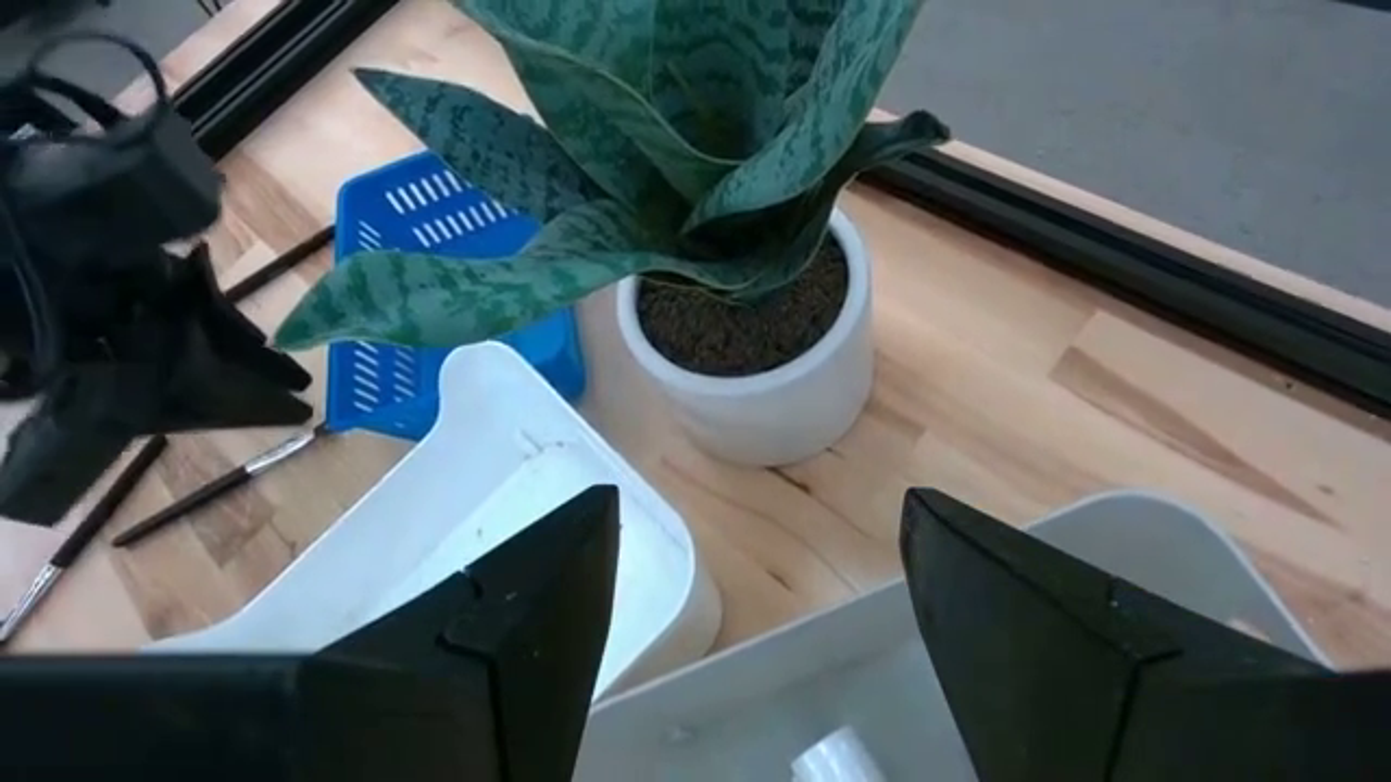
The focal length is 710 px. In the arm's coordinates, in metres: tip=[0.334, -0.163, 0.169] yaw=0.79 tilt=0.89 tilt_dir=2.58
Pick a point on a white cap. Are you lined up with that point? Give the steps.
White cap: at (837, 750)
Where the gripper would land, going straight down: (839, 651)
Error right in the image ≈ -0.004 m
Error up in the image ≈ -0.028 m
Image right, in the arm's axes = (cos(yaw), sin(yaw)) = (cos(0.79), sin(0.79)) = (0.704, 0.710)
Image up, in the arm's axes = (-sin(yaw), cos(yaw)) = (-0.710, 0.704)
Move = error right × image right + error up × image up = -0.004 × (0.704, 0.710) + (-0.028) × (-0.710, 0.704) = (0.017, -0.023) m
New position = tip + move = (0.334, -0.163) + (0.017, -0.023) = (0.351, -0.186) m
Distance to move = √(0.017² + (-0.023)²) = 0.029 m
Lined up (within 0.02 m)? 0.029 ≥ 0.02, so no
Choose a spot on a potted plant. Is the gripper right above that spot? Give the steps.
Potted plant: at (692, 159)
Where the gripper would land, going straight down: (839, 651)
Error right in the image ≈ -0.016 m
Error up in the image ≈ 0.093 m
Image right, in the arm's axes = (cos(yaw), sin(yaw)) = (cos(0.79), sin(0.79)) = (0.704, 0.710)
Image up, in the arm's axes = (-sin(yaw), cos(yaw)) = (-0.710, 0.704)
Move = error right × image right + error up × image up = -0.016 × (0.704, 0.710) + 0.093 × (-0.710, 0.704) = (-0.077, 0.054) m
New position = tip + move = (0.334, -0.163) + (-0.077, 0.054) = (0.257, -0.109) m
Distance to move = √((-0.077)² + 0.054²) = 0.094 m
Lined up (within 0.02 m)? 0.094 ≥ 0.02, so no
